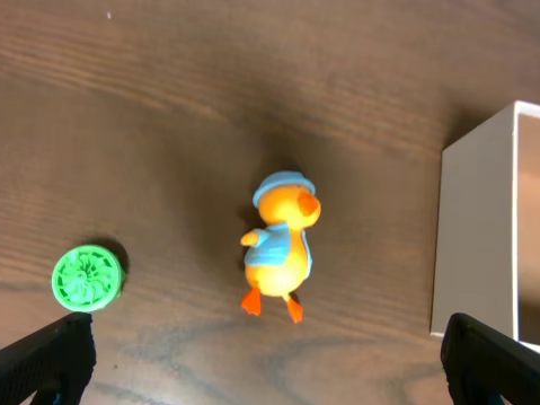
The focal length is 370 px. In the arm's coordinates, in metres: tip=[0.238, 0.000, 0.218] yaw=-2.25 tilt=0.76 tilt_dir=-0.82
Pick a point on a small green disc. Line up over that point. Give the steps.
Small green disc: at (88, 275)
Going straight down, the gripper lands at: (225, 320)
Offset right in the picture ≈ -0.110 m
Offset up in the picture ≈ 0.033 m
Picture right, in the arm's axes = (cos(yaw), sin(yaw)) = (cos(-2.25), sin(-2.25)) = (-0.628, -0.778)
Picture up, in the arm's axes = (-sin(yaw), cos(yaw)) = (0.778, -0.628)
Move = offset right × picture right + offset up × picture up = -0.110 × (-0.628, -0.778) + 0.033 × (0.778, -0.628) = (0.095, 0.065) m
Goal = tip + move = (0.238, 0.000) + (0.095, 0.065) = (0.333, 0.065) m
Distance to move = √(0.095² + 0.065²) = 0.115 m
Lined up before moving (within 0.02 m)? 0.115 ≥ 0.02, so no
